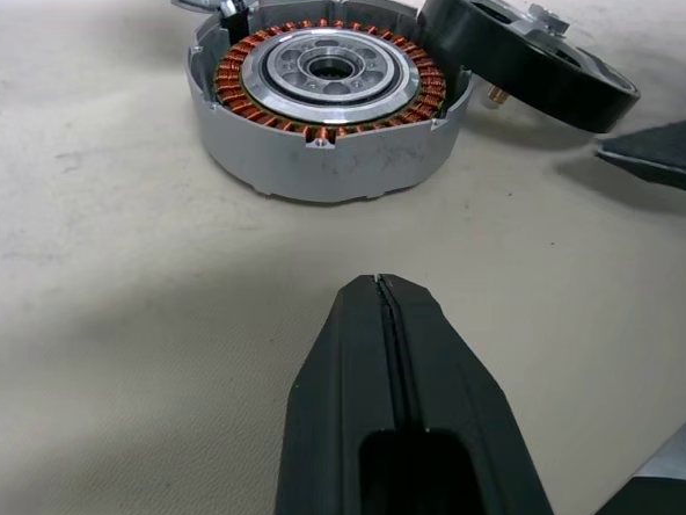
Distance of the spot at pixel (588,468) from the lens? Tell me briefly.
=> That's 102 mm.
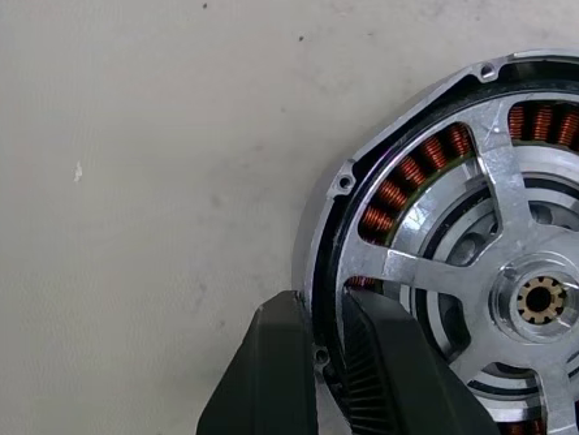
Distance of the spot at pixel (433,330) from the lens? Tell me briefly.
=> That's 104 mm.
